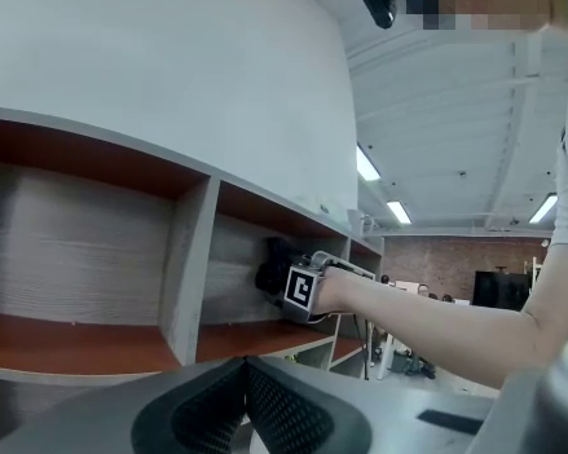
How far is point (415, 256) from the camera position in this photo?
4.690 m

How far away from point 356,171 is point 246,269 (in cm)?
67.4

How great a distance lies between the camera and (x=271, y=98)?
0.476m

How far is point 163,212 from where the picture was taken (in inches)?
10.40

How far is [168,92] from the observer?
0.285 metres

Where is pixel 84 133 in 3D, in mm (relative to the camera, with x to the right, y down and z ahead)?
(-156, -85, 105)

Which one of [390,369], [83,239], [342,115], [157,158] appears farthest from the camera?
[390,369]

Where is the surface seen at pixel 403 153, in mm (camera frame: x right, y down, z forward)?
(1716, -1078, 2652)

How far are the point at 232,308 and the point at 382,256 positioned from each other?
479mm

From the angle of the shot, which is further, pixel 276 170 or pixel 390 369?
pixel 390 369

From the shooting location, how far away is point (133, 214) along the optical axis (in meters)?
0.232

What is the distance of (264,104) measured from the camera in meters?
0.457

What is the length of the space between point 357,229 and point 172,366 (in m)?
0.517

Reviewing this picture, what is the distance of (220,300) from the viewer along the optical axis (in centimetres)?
32.5

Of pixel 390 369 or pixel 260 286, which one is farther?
pixel 390 369

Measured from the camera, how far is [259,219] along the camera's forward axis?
35.1 centimetres

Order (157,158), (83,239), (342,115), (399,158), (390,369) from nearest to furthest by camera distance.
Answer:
(157,158)
(83,239)
(342,115)
(390,369)
(399,158)

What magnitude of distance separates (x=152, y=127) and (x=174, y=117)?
0.047m

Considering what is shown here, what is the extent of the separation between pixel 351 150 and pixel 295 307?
749 millimetres

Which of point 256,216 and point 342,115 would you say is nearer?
point 256,216

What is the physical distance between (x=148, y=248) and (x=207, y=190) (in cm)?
14.9

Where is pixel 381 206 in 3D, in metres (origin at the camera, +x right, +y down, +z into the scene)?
(2.213, -0.503, 4.403)

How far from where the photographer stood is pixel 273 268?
0.372 meters
